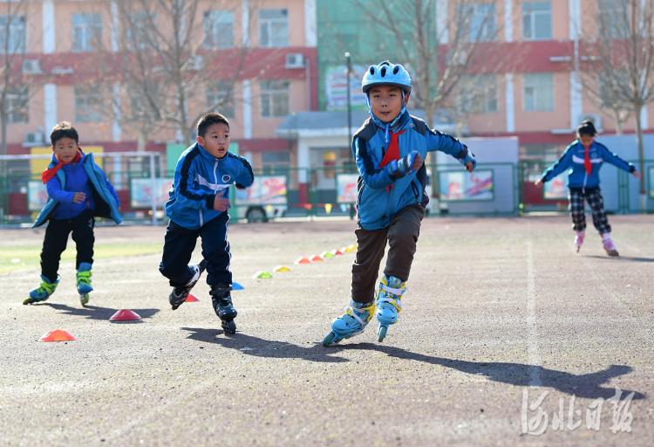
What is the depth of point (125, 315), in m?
9.230
